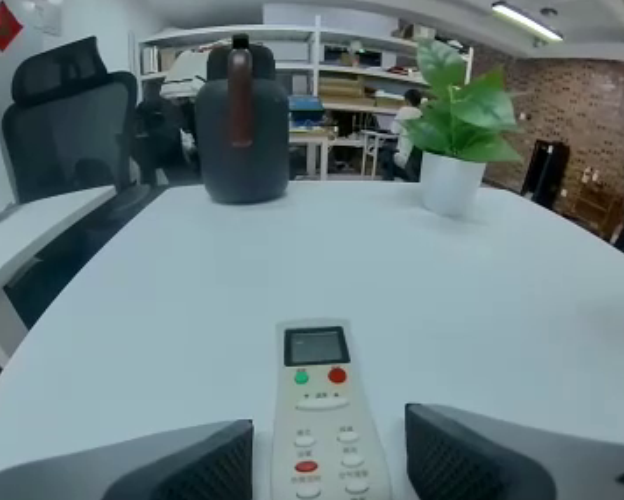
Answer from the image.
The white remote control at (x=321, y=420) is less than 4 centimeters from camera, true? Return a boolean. False
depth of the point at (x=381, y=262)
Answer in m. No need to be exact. 0.24 meters.
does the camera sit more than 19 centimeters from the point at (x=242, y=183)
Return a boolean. True
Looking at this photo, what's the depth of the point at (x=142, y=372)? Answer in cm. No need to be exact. 13 centimeters.
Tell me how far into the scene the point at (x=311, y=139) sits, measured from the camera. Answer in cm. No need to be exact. 209 centimeters.
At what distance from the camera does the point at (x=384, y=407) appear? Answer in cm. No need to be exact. 11 centimeters.
